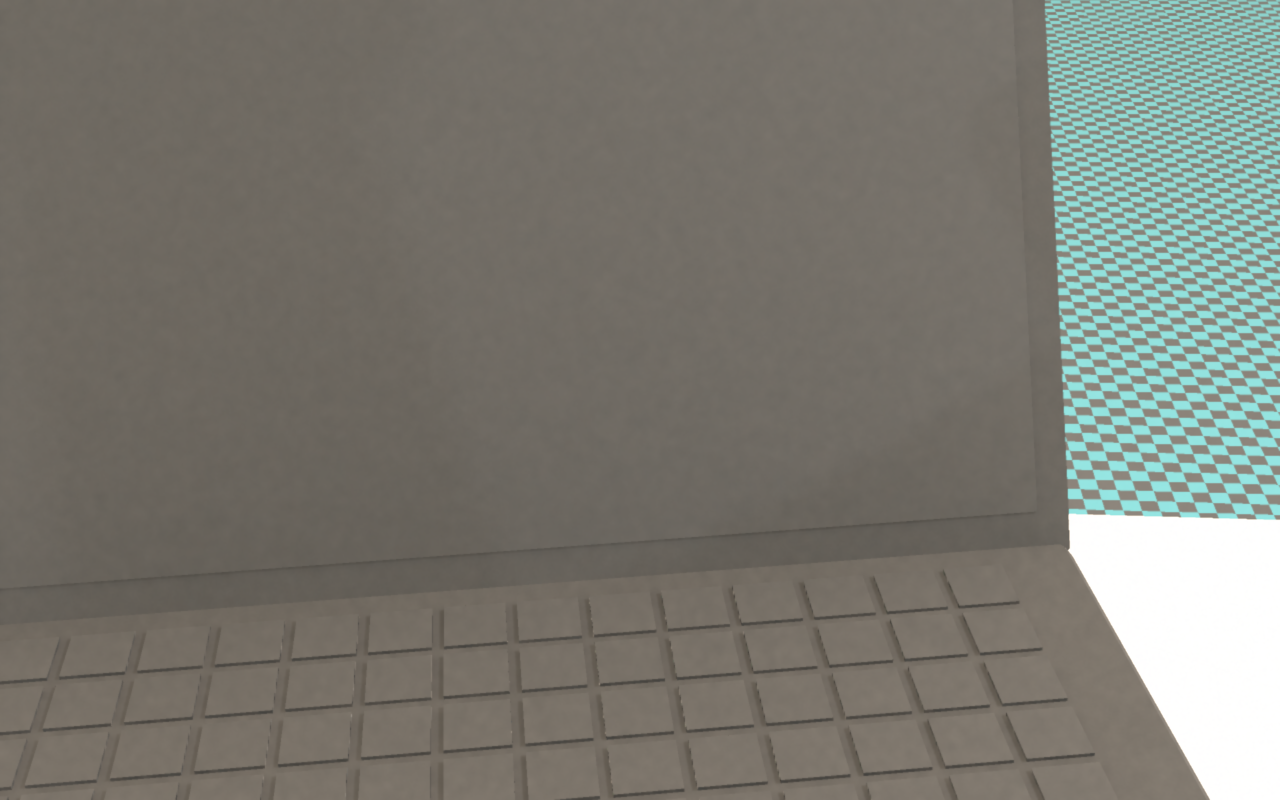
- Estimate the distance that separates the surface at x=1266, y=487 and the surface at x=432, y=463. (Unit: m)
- 1.674 meters
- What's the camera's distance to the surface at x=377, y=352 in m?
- 0.424 meters
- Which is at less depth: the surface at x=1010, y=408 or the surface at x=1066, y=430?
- the surface at x=1010, y=408
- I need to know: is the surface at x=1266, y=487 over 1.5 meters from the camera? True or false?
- true
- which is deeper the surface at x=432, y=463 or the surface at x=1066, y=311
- the surface at x=1066, y=311
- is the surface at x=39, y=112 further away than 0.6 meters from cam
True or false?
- false
